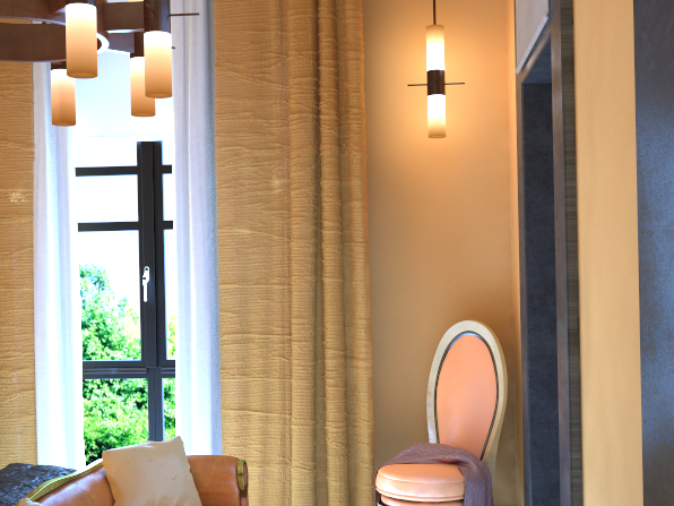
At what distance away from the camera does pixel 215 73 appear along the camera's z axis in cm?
500

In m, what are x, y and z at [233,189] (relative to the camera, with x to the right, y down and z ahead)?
(-0.51, -0.31, 4.97)

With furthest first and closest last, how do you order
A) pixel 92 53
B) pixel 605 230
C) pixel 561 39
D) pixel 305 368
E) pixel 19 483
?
1. pixel 305 368
2. pixel 19 483
3. pixel 561 39
4. pixel 92 53
5. pixel 605 230

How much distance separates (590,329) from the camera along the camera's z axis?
2951 millimetres

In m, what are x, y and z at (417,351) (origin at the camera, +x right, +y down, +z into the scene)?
(0.41, 0.50, 5.04)

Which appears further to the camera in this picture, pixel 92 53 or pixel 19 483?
pixel 19 483

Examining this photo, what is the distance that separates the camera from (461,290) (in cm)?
504

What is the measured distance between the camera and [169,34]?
3232 mm

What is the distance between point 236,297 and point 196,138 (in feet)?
2.66

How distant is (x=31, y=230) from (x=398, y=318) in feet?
6.24

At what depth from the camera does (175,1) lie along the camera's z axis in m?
5.07

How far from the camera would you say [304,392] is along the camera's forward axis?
4.85 m

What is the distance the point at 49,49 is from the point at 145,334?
84.6 inches

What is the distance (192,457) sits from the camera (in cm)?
423

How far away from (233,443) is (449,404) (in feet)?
3.57

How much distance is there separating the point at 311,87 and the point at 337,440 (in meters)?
1.72

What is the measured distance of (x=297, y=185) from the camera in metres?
4.88

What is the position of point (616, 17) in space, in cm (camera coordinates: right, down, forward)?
(70, -59, 254)

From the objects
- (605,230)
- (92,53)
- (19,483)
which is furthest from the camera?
(19,483)

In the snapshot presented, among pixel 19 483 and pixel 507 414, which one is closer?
pixel 19 483

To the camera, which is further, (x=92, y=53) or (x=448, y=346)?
(x=448, y=346)

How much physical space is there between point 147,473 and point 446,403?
60.3 inches

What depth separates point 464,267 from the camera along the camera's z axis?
504 cm
